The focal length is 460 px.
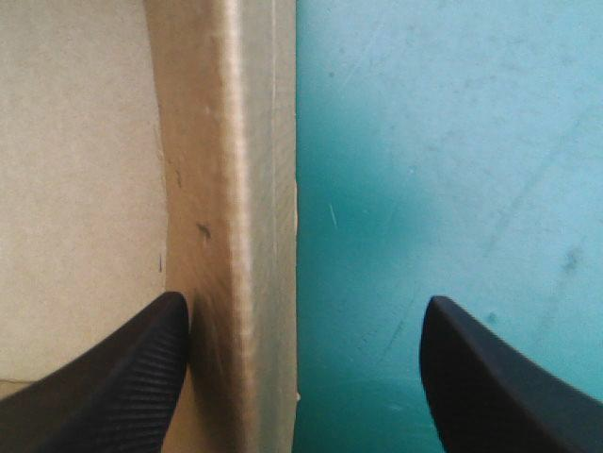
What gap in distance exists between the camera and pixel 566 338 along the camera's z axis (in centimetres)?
18.7

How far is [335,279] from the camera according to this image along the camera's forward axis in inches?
7.50

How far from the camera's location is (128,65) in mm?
182

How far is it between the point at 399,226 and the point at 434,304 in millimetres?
74

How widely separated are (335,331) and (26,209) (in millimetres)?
138

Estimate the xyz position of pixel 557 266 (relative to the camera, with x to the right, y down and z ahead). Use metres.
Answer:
(0.100, 0.024, 0.182)

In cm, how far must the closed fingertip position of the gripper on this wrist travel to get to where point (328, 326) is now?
7.5

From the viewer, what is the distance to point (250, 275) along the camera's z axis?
103 millimetres

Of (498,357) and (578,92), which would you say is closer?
(498,357)

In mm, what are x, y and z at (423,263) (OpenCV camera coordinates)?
(49, 24, 186)

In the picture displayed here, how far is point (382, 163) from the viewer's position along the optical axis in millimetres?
181

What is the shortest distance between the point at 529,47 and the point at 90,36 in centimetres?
16.4

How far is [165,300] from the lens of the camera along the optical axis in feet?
0.365

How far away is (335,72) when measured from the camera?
0.177m

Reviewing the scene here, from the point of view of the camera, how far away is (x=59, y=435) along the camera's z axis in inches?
2.43

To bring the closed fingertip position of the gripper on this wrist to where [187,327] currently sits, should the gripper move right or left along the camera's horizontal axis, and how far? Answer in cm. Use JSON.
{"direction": "left", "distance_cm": 3.0}

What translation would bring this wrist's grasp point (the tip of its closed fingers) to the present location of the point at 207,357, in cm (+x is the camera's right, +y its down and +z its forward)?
(-2.5, 0.7, -0.3)

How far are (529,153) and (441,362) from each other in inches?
4.09

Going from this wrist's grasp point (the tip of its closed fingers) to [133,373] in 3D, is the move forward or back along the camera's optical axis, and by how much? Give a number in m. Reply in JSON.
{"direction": "back", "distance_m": 0.035}

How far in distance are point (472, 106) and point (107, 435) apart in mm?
156

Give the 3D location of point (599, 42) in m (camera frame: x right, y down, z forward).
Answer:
(0.107, -0.058, 0.168)

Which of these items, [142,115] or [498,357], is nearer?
[498,357]

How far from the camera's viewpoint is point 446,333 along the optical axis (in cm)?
10.4

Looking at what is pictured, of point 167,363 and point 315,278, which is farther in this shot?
point 315,278

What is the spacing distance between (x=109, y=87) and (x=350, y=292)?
0.126m
